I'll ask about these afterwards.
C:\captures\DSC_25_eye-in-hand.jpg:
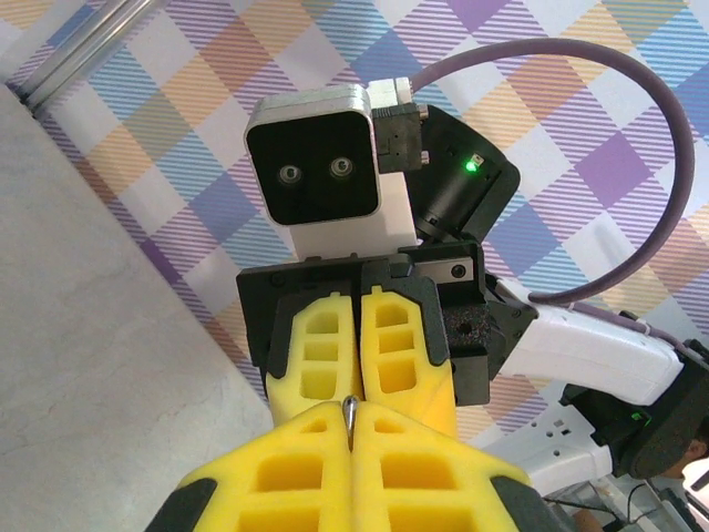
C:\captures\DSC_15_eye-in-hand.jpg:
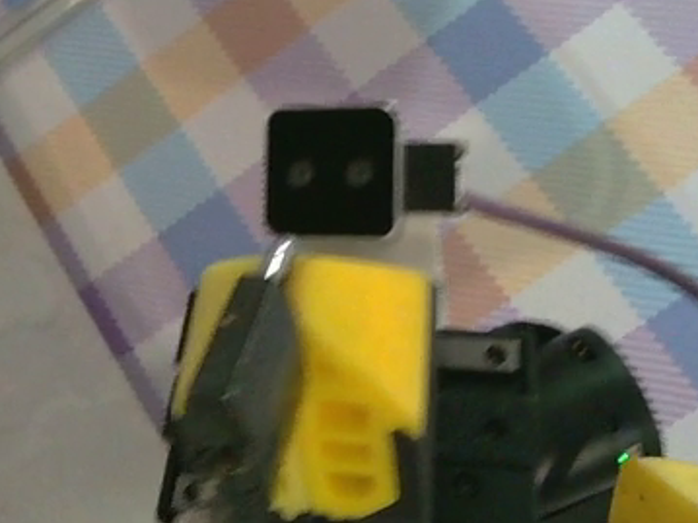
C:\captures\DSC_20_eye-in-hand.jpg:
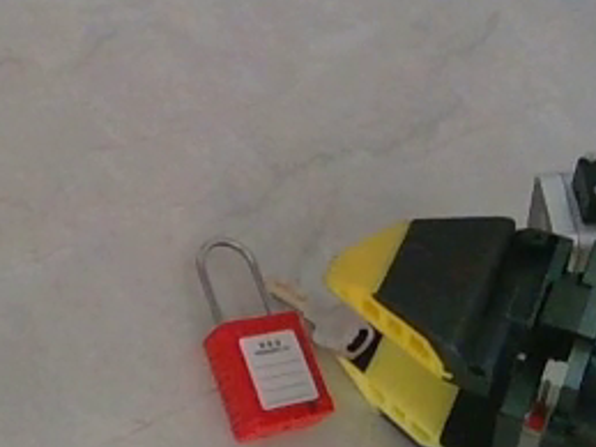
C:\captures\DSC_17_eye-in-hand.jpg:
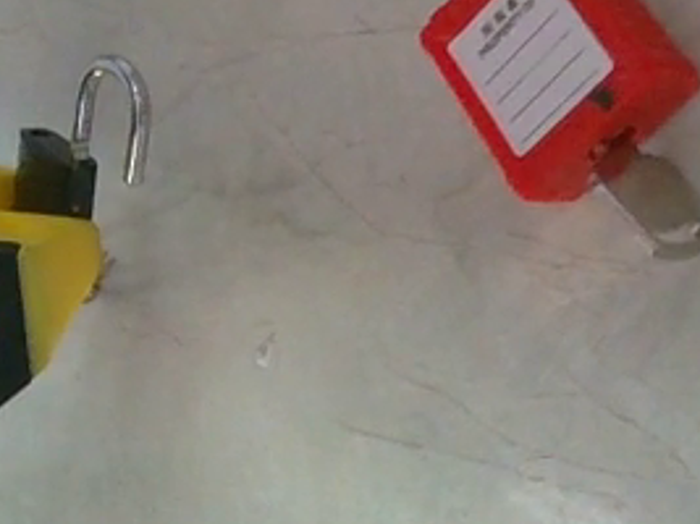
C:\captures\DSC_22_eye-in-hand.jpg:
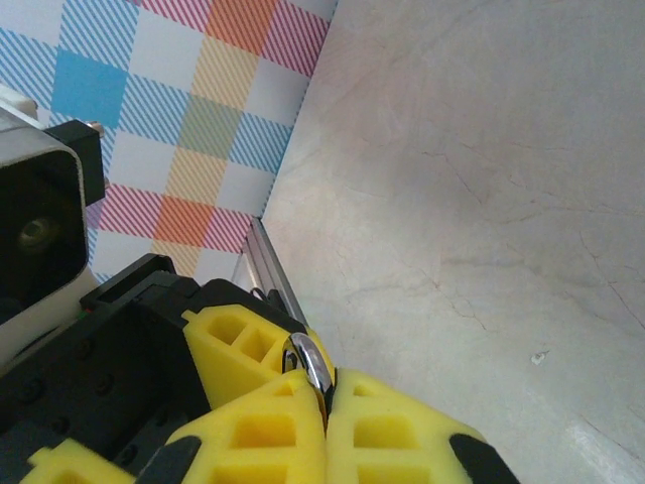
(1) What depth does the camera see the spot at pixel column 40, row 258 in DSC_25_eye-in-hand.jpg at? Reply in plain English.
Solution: The depth is 0.459m.
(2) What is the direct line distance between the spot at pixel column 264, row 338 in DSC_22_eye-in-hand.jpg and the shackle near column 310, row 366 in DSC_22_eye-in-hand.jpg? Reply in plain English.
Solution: Approximately 0.041m.
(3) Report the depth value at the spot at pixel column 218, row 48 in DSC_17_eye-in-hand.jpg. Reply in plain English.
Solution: 0.294m, roughly.
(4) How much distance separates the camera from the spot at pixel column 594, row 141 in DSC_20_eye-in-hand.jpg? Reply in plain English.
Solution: About 0.594m.
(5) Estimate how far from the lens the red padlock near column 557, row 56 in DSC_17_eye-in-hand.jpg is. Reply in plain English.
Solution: 0.192m from the camera.
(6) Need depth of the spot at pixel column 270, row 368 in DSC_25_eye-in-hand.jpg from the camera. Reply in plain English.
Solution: It's about 0.129m away.
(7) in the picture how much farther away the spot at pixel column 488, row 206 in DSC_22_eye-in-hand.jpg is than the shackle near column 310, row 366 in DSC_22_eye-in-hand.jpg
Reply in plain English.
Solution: 0.174m farther.
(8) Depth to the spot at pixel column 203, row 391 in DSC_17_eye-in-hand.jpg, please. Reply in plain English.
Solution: The depth is 0.305m.
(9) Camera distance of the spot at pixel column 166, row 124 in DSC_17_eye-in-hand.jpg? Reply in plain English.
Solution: About 0.312m from the camera.
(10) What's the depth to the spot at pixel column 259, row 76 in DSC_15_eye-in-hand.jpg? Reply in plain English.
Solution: It's roughly 0.818m from the lens.
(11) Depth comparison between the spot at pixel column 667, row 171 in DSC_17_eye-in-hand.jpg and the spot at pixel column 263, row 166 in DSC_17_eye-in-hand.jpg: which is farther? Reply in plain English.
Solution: The farther one is the spot at pixel column 263, row 166 in DSC_17_eye-in-hand.jpg.
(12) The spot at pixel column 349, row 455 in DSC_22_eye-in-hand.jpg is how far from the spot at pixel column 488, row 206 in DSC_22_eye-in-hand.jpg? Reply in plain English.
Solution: About 0.236m apart.
